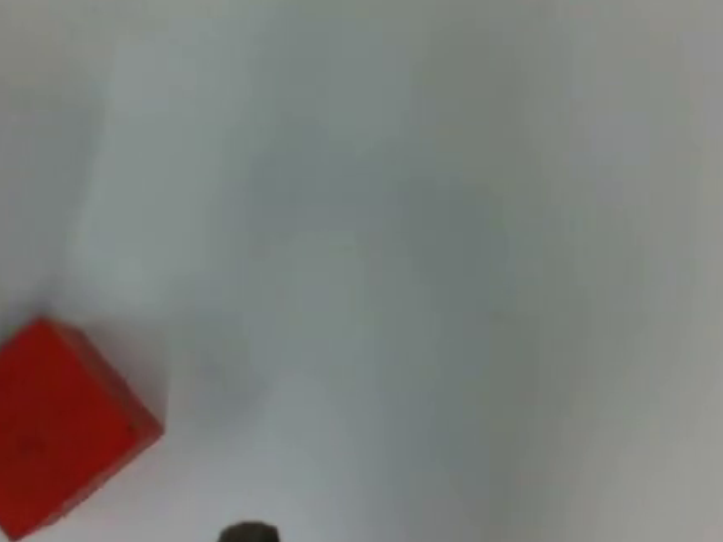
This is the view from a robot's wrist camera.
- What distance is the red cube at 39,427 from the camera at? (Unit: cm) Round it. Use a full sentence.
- The camera is separated from the red cube at 39,427 by 29 cm.
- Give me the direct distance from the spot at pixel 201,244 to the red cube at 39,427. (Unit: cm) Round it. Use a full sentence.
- The vector from the spot at pixel 201,244 to the red cube at 39,427 has a length of 9 cm.
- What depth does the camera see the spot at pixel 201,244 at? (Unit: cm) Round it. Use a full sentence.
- The range from the camera to the spot at pixel 201,244 is 35 cm.
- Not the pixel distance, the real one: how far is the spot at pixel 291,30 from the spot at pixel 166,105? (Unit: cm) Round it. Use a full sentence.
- The 3D distance between the spot at pixel 291,30 and the spot at pixel 166,105 comes to 5 cm.
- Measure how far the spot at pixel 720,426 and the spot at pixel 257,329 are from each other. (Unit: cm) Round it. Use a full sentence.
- distance from the spot at pixel 720,426 to the spot at pixel 257,329 is roughly 16 cm
